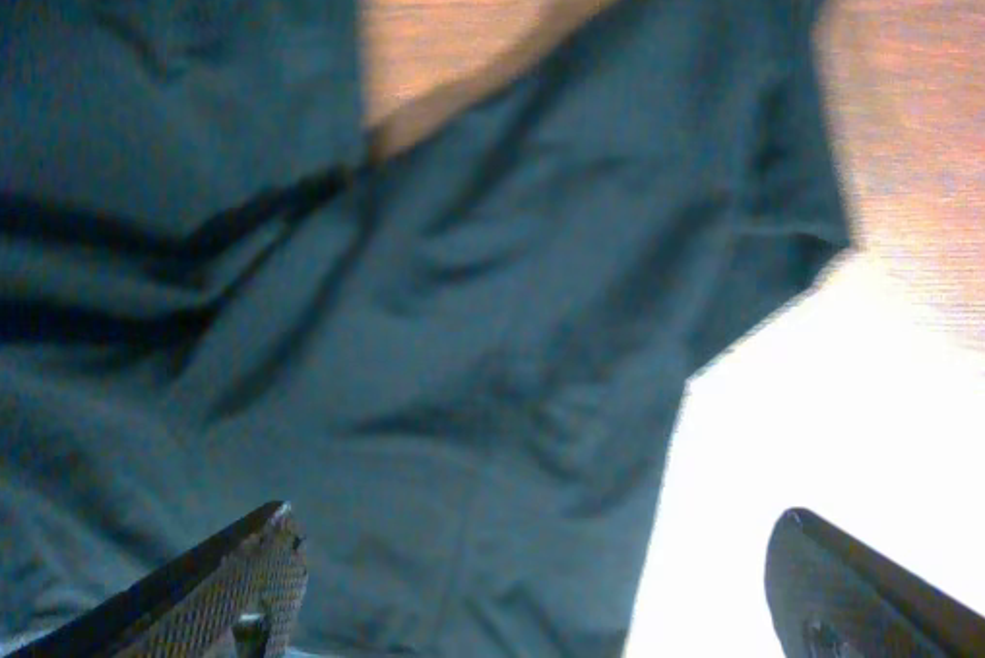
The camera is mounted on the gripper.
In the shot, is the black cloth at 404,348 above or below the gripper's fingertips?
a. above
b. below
a. above
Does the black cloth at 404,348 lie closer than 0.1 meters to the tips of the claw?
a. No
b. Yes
a. No
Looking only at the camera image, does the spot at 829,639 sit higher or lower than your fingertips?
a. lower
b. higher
a. lower
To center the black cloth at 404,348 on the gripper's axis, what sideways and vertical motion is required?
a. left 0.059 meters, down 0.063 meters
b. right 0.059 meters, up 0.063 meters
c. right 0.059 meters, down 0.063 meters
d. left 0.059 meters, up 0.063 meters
a. left 0.059 meters, down 0.063 meters
